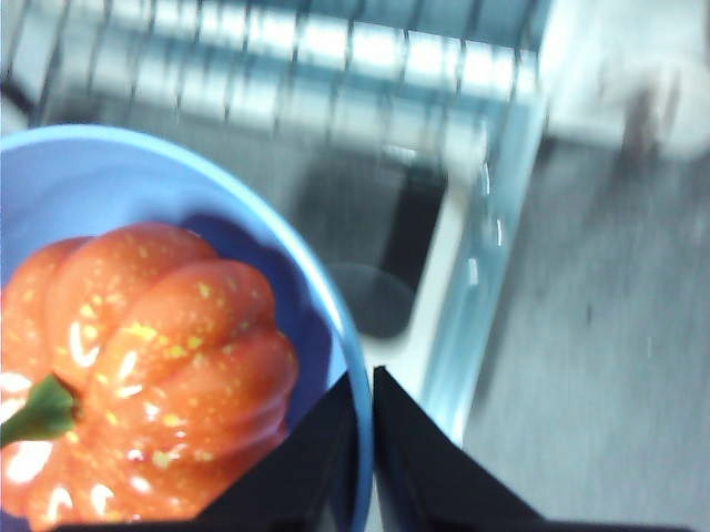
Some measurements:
Between the point at x=332, y=196 and the orange ribbed pumpkin at x=144, y=366, the object deeper in the scene is the point at x=332, y=196.
From the orange ribbed pumpkin at x=144, y=366 to the point at x=332, y=196 it is 0.183 metres.
The Euclidean distance from the point at x=209, y=438 to the point at x=132, y=196 measures 0.076 metres.
